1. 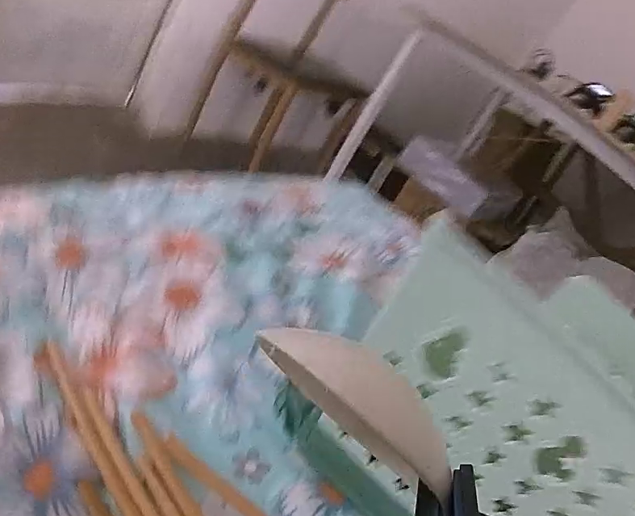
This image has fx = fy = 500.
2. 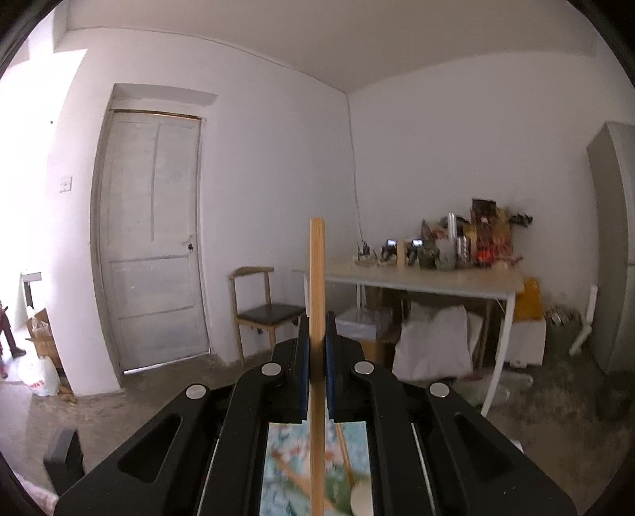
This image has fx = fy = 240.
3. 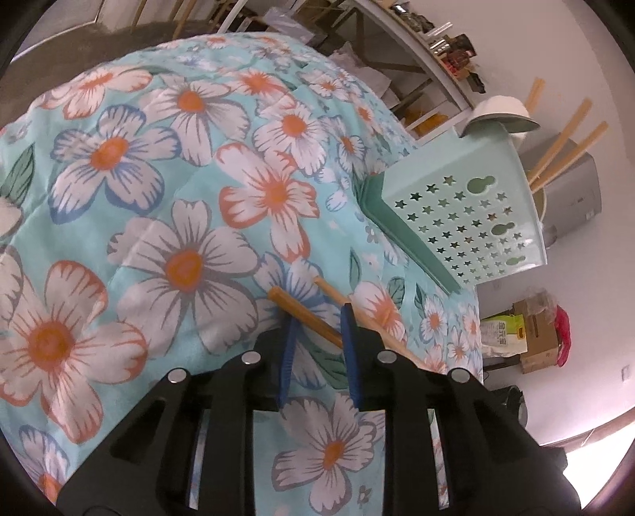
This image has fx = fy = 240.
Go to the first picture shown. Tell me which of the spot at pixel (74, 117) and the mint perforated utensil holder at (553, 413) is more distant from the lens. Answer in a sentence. It would be the spot at pixel (74, 117).
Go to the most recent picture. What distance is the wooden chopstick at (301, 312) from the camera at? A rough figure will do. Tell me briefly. Maybe 11 cm.
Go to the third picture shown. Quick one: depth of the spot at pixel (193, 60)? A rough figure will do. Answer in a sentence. That's 13 cm.
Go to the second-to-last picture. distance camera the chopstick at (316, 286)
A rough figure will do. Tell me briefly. Somewhere near 10 cm.
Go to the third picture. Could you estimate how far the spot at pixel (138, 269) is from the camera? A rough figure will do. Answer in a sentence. The spot at pixel (138, 269) sits about 7 cm away.
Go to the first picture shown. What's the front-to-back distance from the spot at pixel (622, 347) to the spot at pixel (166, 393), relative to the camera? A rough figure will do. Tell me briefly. Roughly 3 cm farther from the camera.
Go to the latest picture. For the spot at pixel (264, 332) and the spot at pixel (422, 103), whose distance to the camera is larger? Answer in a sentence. That would be the spot at pixel (422, 103).
